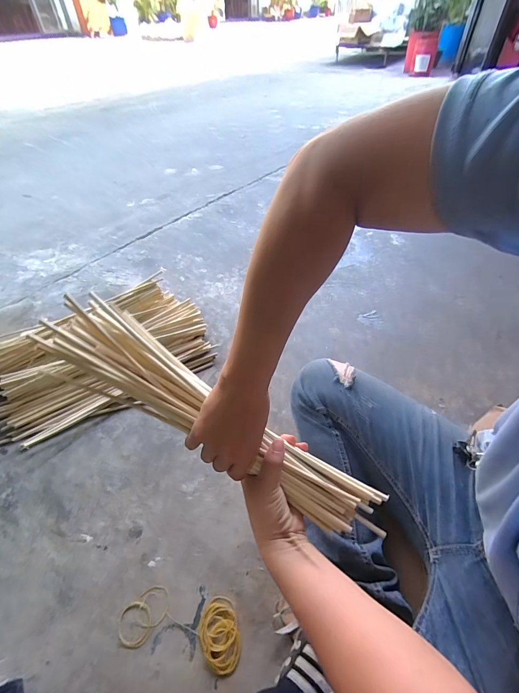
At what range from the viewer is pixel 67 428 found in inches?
26.88

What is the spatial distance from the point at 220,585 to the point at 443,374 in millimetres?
644

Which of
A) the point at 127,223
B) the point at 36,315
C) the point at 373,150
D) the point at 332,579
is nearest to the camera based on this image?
the point at 373,150

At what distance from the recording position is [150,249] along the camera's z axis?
1.176 m

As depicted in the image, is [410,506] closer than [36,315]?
Yes

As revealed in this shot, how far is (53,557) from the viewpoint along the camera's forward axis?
52.2 cm

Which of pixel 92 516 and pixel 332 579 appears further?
pixel 92 516

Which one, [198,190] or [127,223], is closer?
[127,223]

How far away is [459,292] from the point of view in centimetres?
95.6

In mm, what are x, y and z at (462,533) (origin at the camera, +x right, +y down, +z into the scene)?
(261, 240, 405)

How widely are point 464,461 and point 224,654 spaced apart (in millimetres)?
430

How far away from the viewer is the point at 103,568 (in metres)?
0.510

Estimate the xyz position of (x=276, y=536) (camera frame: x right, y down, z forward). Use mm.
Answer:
(20, 222, 369)

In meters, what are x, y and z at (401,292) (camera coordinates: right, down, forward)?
(0.441, -0.167, 0.979)

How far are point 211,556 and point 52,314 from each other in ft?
2.782

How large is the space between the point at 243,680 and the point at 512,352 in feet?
2.857

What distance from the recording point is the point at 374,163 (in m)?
0.245

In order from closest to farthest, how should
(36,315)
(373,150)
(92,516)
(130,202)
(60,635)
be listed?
(373,150) → (60,635) → (92,516) → (36,315) → (130,202)

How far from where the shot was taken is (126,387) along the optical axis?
0.395 metres

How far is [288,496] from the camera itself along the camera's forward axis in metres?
0.410

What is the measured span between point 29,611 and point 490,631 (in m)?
0.611

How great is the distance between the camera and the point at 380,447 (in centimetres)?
49.4

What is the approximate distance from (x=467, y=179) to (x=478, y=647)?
1.429 ft
